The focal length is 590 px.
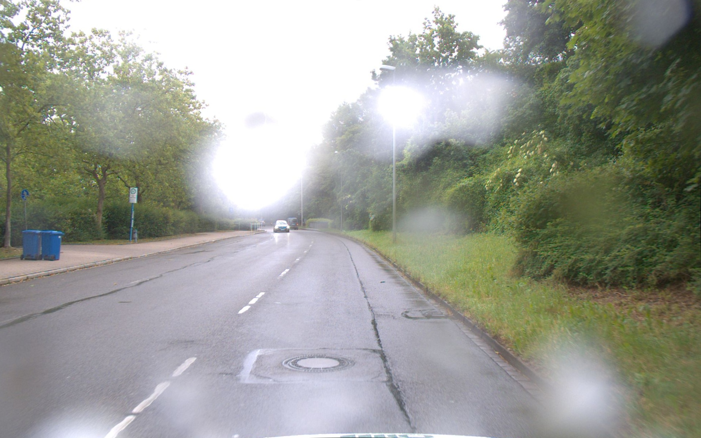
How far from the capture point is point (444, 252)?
19.5 metres

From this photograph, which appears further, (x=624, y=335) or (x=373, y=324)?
(x=373, y=324)

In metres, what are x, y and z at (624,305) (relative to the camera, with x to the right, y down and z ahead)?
(3.73, 1.19, 8.19)

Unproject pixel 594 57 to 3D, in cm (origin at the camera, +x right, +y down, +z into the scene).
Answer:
(345, -219, 853)

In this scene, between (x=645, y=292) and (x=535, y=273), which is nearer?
(x=645, y=292)

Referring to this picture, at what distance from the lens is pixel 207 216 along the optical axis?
67018 mm

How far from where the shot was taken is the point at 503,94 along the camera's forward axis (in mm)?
47007

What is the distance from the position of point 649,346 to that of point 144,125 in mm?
35587

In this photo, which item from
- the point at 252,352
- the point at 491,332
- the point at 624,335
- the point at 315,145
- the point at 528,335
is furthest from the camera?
the point at 315,145

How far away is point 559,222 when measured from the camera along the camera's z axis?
37.3 feet

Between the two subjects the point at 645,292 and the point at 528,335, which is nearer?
the point at 528,335

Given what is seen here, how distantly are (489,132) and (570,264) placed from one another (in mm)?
32699

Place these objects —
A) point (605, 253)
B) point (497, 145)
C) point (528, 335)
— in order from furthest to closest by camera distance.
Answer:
point (497, 145) > point (605, 253) > point (528, 335)

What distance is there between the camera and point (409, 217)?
142 ft

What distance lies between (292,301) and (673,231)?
6.48m

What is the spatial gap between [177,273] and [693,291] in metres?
13.8

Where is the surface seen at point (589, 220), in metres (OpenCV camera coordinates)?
(4.21, 0.08, 10.66)

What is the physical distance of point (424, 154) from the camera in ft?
135

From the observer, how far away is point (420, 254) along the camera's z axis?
2005cm

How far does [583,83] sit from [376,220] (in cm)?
4415

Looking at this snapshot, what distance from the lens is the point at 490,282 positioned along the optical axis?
10595 mm

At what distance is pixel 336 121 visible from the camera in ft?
230

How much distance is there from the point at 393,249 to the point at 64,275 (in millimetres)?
12808
